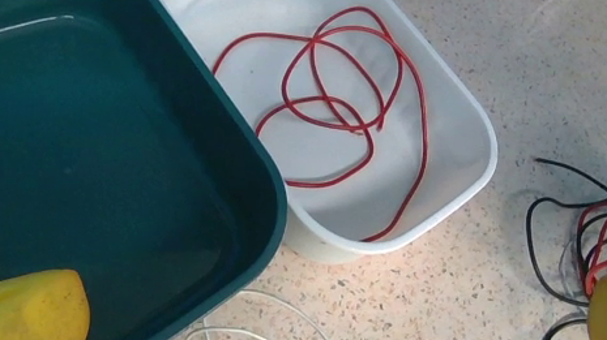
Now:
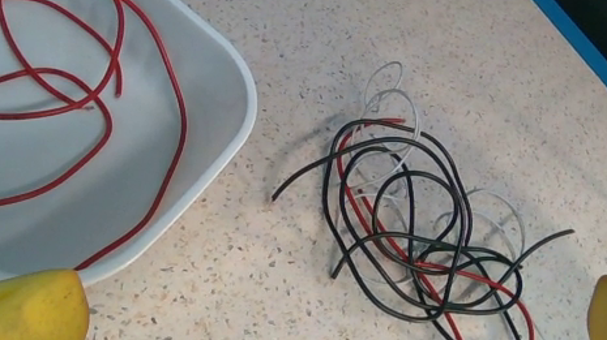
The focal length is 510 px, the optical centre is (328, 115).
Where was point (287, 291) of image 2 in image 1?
[484, 322]
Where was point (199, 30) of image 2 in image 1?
[459, 92]
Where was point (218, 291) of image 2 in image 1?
[430, 301]
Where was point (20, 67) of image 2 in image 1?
[319, 93]
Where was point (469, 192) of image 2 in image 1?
out of view
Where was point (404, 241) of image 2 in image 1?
hidden
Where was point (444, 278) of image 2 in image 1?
out of view
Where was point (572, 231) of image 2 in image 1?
out of view
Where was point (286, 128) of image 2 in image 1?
[501, 188]
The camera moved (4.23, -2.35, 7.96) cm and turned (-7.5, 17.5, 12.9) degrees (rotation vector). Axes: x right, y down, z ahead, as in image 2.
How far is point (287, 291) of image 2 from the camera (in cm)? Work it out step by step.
Match in image 1: (484, 322)
Lens distortion: small
Without the rotation = (484, 322) rotated by (7.5, -17.5, -12.9) degrees = (353, 220)
Disparity in y = 220 - 291 = -71 px
Pixels from centre = 220 - 115 = 105 px
Depth = (focal length * move down - pixels from centre * move ahead) / disparity = (510 * (-2.35) - 105 * 7.96) / (-71) = (-1198.5 - 835.8) / (-71) = -2034.3 / (-71) = 28.7 cm
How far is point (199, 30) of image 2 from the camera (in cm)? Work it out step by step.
Match in image 1: (459, 92)
Lens distortion: small
Without the rotation = (459, 92) rotated by (7.5, -17.5, -12.9) degrees = (287, 15)
Disparity in x = 287 - 199 = 88 px
Pixels from centre = 287 - 328 = -41 px
Depth = (focal length * move right - pixels from centre * move ahead) / disparity = (510 * 4.23 - (-41) * 7.96) / 88 = (2157.3 - (-326.36)) / 88 = 2483.66 / 88 = 28.2 cm
